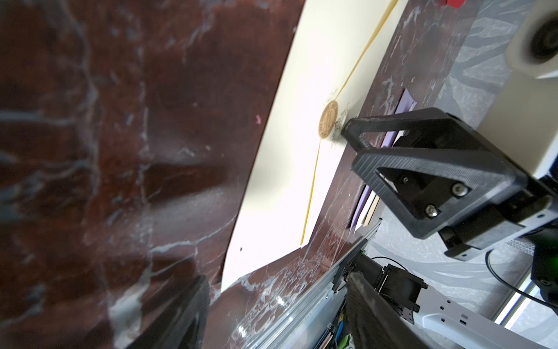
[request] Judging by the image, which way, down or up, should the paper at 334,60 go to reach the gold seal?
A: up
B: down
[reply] B: down
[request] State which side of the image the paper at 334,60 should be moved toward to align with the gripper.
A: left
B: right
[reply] A: left
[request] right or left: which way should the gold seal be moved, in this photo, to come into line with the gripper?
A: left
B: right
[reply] A: left
